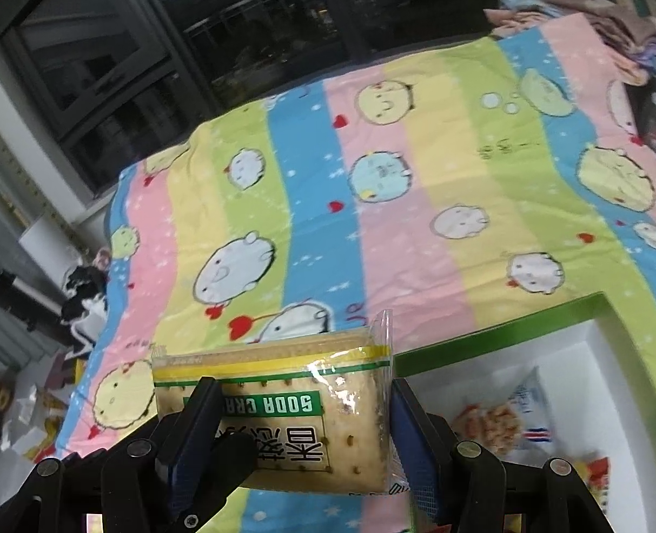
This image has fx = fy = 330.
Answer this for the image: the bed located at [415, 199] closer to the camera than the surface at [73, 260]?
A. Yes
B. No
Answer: A
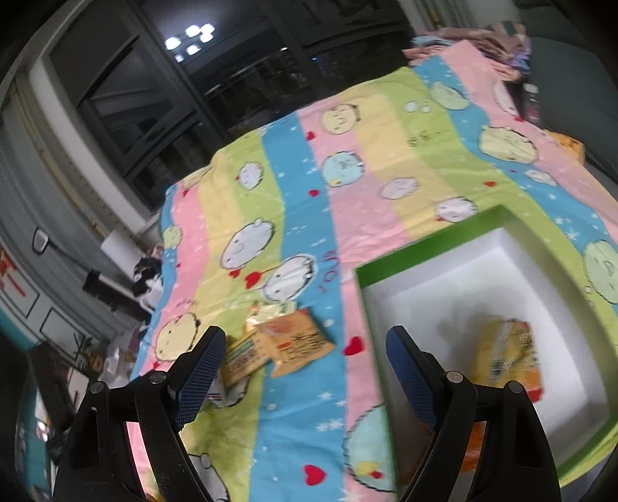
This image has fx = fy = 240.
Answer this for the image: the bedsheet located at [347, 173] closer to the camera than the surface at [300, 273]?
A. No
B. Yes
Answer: A
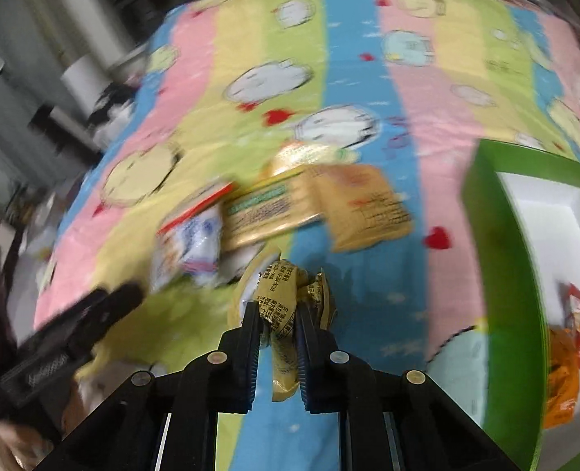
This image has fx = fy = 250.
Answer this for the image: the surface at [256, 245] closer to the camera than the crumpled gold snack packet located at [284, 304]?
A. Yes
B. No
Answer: B
